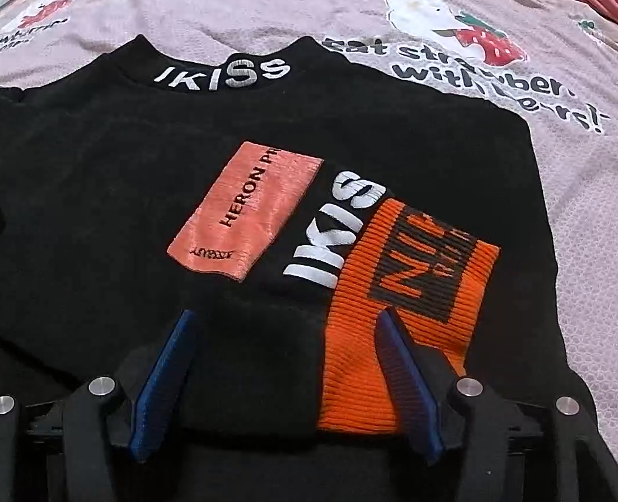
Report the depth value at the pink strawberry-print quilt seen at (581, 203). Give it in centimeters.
I'd estimate 17.0 centimetres.
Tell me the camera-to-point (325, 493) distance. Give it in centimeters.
I'd estimate 9.6 centimetres.
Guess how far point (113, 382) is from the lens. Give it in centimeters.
Roughly 7.1 centimetres.
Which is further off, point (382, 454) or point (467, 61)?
I'd go with point (467, 61).
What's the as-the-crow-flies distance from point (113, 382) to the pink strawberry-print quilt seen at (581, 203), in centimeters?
Roughly 23.8 centimetres in a straight line.
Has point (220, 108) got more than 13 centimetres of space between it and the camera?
Yes.
